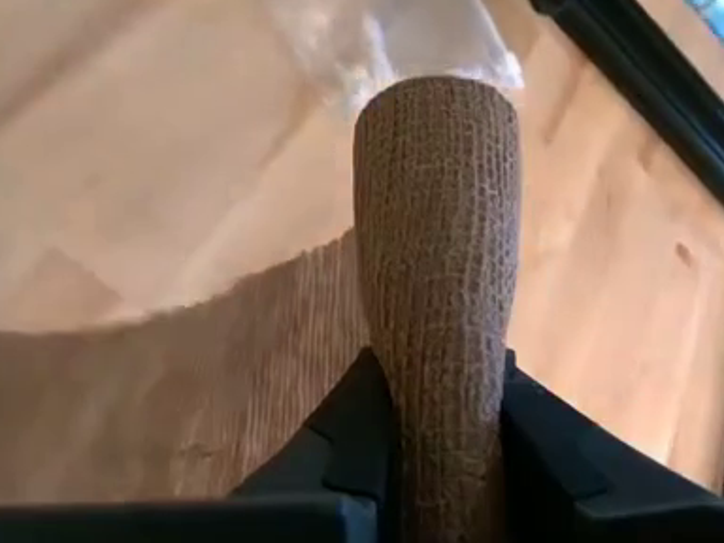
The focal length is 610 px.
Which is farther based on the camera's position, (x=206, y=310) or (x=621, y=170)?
(x=621, y=170)

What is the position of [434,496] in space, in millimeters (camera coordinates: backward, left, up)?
(-79, -10, -29)

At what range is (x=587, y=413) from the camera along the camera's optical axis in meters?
0.359

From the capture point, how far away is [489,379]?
3.30 inches

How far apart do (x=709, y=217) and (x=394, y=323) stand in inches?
19.00

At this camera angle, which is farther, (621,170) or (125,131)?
(621,170)

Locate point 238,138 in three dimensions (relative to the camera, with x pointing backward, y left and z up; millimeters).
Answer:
(-295, 59, 64)

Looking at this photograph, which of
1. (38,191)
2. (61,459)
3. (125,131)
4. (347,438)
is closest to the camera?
(347,438)

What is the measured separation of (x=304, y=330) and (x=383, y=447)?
21.7 centimetres

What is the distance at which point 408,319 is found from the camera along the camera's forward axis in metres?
0.089

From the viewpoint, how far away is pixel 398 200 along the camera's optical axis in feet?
0.314

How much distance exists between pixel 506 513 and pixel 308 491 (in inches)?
1.20

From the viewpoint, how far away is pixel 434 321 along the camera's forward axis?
8.7cm

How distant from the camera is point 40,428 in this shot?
0.731 ft

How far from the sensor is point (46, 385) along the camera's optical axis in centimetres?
22.7

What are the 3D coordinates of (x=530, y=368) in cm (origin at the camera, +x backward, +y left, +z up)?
(-34.6, -9.7, -5.5)

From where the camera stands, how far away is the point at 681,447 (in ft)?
1.283

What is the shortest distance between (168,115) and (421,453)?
0.241 m

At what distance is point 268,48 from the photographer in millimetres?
318

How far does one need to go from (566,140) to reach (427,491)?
15.16 inches

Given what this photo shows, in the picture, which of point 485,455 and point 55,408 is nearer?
point 485,455

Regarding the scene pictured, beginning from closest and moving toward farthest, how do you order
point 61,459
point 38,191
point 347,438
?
point 347,438 < point 61,459 < point 38,191

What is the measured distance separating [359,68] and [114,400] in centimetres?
21.7
